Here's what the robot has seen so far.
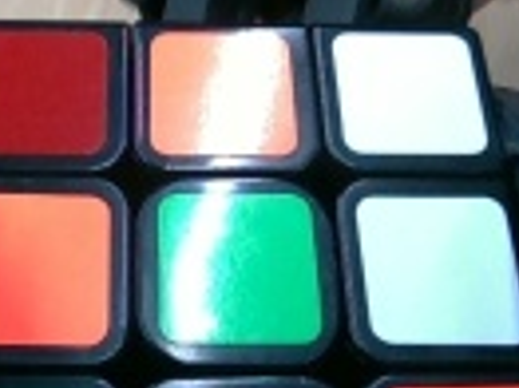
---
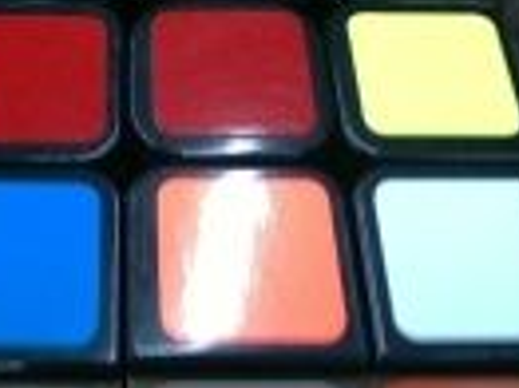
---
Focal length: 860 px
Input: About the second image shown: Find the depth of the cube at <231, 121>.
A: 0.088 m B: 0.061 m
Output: A
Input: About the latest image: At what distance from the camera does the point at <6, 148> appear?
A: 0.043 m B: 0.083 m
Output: B
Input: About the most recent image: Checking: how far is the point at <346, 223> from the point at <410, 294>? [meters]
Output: 0.009 m
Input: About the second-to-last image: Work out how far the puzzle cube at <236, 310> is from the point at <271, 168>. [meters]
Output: 0.016 m
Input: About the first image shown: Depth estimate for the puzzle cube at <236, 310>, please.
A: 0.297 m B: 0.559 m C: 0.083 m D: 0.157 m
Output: C
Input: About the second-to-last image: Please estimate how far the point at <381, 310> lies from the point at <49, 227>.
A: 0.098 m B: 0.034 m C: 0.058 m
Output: B
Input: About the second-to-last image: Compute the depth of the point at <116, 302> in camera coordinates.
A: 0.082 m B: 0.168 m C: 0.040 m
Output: A
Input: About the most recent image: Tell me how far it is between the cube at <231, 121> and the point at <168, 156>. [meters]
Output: 0.008 m
